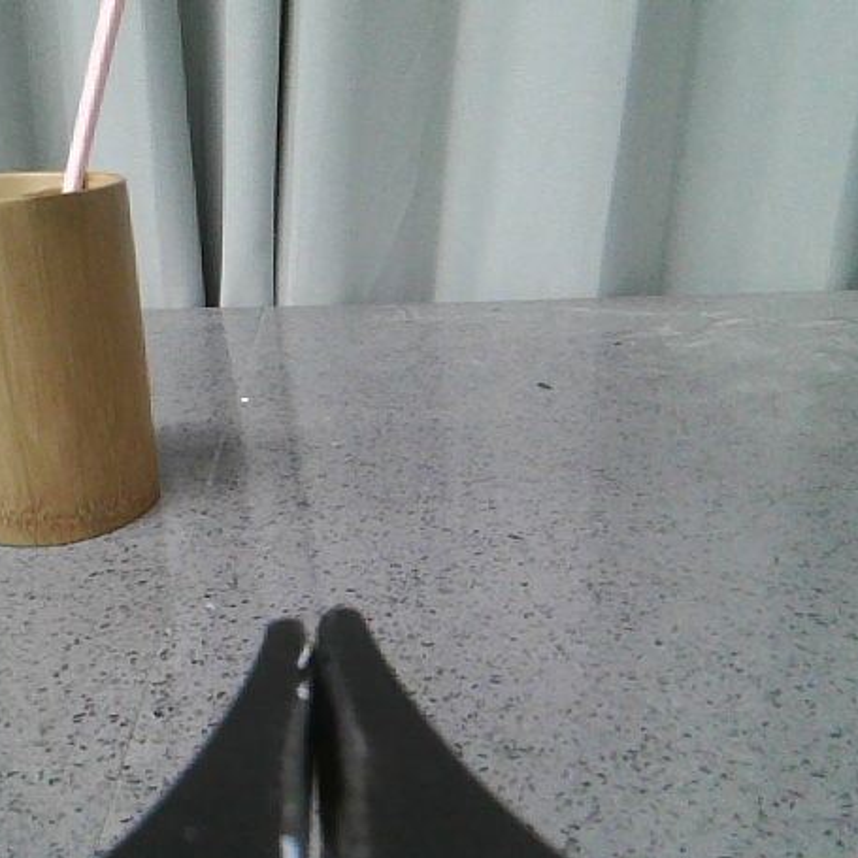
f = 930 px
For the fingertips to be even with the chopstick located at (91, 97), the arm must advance 29 cm.
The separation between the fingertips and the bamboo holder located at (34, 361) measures 23 cm.
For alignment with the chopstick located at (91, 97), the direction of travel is left.
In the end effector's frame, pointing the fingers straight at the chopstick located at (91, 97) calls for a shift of 9 cm left and 6 cm up.
